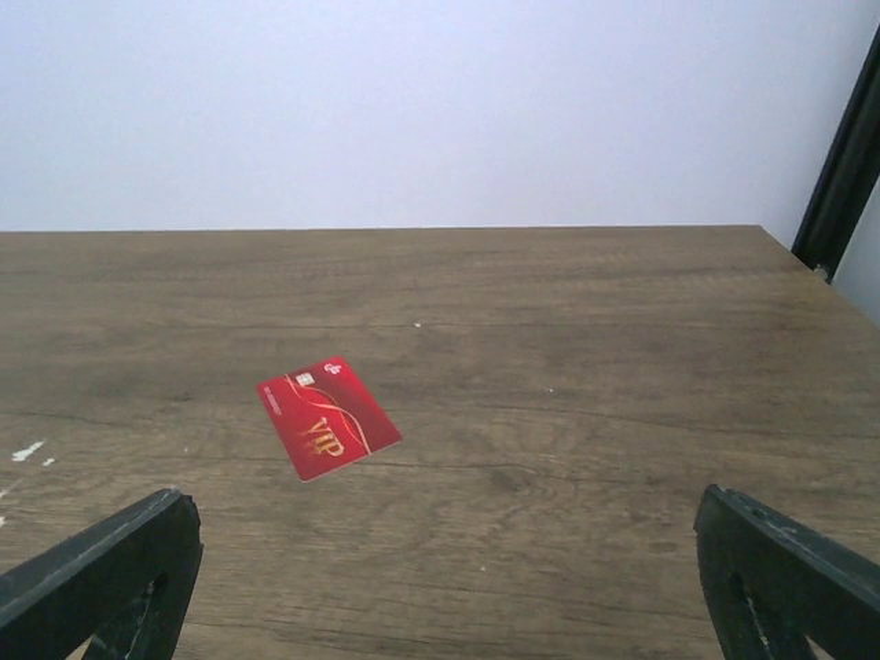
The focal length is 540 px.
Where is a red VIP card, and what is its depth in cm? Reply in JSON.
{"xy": [327, 420], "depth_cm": 28.8}
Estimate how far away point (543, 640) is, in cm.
19.0
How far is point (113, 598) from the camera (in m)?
0.07
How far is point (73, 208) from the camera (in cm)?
50.6
